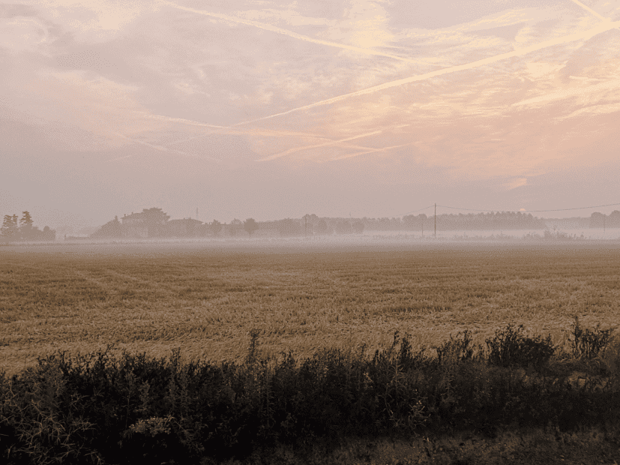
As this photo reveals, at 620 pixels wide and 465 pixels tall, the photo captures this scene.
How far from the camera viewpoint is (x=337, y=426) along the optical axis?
17.7 ft

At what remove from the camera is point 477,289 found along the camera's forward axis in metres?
21.9

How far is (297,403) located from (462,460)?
7.87ft

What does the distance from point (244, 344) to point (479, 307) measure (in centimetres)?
1142

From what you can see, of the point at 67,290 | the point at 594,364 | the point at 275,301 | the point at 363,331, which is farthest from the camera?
the point at 67,290

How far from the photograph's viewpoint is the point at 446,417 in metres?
5.71

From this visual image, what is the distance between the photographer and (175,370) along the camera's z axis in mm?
5803

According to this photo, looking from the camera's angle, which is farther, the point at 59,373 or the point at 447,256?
the point at 447,256

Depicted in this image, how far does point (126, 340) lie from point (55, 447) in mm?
8092

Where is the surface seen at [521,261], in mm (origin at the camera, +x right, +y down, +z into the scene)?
(24559, 3390, 41748)

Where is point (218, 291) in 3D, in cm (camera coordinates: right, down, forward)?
(-549, 357, 2246)

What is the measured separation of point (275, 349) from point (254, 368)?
13.6 ft

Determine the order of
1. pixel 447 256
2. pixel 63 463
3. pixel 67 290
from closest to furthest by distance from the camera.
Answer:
pixel 63 463 → pixel 67 290 → pixel 447 256

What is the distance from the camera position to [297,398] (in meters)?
5.45

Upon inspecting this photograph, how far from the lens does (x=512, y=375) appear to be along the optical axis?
670cm

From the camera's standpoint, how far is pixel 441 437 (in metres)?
5.40

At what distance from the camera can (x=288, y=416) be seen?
17.0ft

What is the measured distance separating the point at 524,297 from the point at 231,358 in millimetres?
16221

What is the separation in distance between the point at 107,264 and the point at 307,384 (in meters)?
41.6

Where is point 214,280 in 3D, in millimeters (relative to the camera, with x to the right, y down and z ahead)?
(-6981, 3562, 27226)

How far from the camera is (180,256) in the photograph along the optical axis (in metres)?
56.9

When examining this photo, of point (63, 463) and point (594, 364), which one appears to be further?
point (594, 364)

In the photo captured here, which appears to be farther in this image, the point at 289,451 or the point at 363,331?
the point at 363,331
